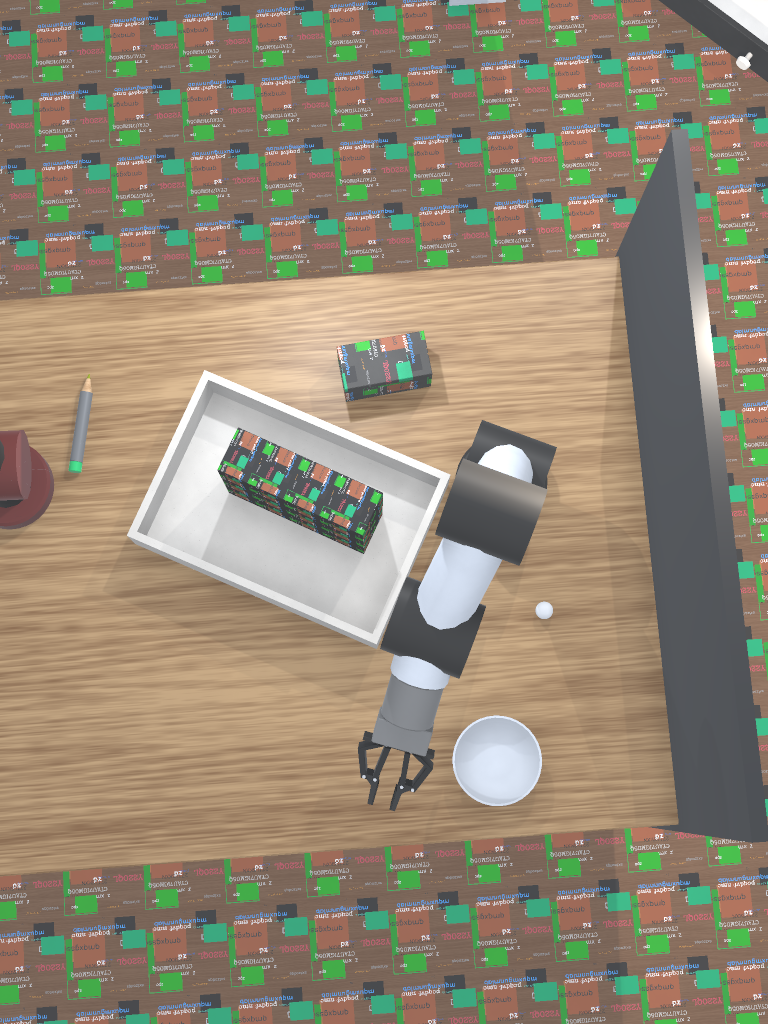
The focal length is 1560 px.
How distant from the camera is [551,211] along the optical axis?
315.1 centimetres

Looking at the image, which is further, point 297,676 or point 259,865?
point 259,865

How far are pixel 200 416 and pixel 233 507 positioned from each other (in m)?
0.141

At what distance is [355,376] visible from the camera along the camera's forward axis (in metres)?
2.219

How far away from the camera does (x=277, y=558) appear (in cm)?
224.4

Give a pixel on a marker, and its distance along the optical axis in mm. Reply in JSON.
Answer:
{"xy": [81, 427], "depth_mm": 2261}

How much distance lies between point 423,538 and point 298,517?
179 millimetres

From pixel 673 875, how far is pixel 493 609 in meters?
0.958

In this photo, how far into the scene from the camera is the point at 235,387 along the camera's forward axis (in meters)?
2.214

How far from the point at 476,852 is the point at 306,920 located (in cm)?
34.1

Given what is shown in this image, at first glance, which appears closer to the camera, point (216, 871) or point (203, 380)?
point (203, 380)

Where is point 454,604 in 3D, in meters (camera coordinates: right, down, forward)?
(0.087, 0.115, 1.936)

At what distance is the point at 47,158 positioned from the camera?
124.75 inches

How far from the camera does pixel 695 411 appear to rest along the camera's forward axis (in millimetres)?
1885

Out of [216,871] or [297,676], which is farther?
[216,871]

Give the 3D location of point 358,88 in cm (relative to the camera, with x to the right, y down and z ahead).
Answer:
(-5.2, -86.7, 319.6)

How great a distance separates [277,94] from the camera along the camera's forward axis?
10.478 feet

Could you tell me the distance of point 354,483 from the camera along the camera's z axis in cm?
209.2
